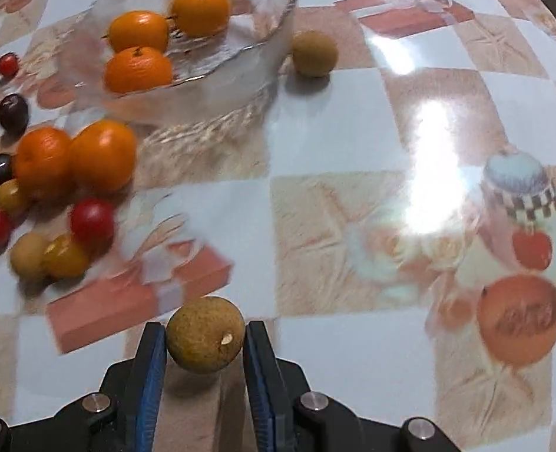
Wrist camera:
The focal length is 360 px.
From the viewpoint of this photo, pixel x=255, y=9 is 20.3 centimeters away.
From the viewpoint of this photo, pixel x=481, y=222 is 15.1 centimeters away.
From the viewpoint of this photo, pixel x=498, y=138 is 16.6 centimeters away.
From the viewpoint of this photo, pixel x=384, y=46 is 19.1 centimeters away.
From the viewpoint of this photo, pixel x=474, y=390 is 12.6 centimeters away.
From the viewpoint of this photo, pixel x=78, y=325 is 14.6 centimeters away.
